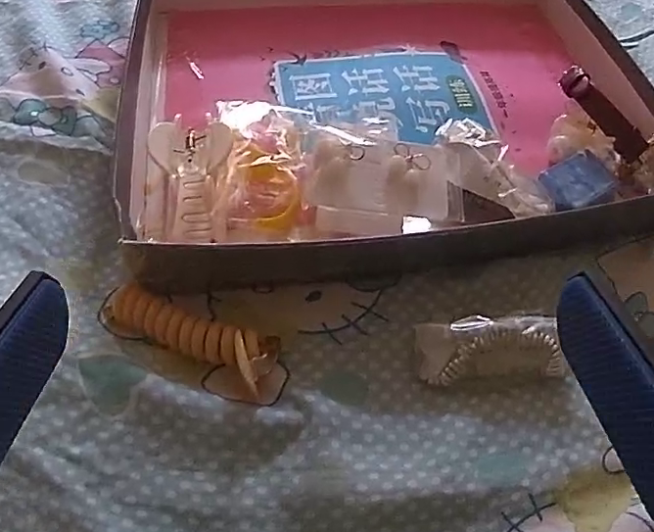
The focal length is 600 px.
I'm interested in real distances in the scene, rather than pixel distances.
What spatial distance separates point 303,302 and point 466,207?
0.091 metres

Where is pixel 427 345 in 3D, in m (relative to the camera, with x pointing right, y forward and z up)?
(0.041, 0.249, -0.034)

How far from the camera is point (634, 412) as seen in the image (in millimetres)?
86

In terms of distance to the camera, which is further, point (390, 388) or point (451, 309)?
point (451, 309)

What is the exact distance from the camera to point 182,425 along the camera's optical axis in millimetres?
223

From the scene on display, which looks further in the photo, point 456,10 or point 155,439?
point 456,10

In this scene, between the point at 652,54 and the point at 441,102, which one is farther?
the point at 652,54

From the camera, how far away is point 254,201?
0.268 metres

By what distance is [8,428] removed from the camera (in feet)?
0.288

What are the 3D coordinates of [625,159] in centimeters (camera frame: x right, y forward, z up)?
(16.5, 30.1, 5.1)

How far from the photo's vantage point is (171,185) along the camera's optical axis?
0.852 ft

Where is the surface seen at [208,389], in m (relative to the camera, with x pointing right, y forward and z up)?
(-0.047, 0.239, -0.051)

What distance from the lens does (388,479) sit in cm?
21.9

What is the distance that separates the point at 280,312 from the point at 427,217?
0.253 ft

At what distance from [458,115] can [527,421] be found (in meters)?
0.185

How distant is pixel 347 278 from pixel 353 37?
7.29 inches

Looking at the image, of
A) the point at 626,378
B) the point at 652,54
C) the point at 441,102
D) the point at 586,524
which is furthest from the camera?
the point at 652,54

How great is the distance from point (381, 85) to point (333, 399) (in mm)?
193

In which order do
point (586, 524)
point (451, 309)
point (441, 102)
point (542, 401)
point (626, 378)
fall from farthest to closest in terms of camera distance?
point (441, 102), point (451, 309), point (542, 401), point (586, 524), point (626, 378)

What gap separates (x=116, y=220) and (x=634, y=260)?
0.872 ft

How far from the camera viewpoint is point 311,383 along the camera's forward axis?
0.799 feet

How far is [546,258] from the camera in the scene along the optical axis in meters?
0.285

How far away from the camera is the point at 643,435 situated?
83 mm
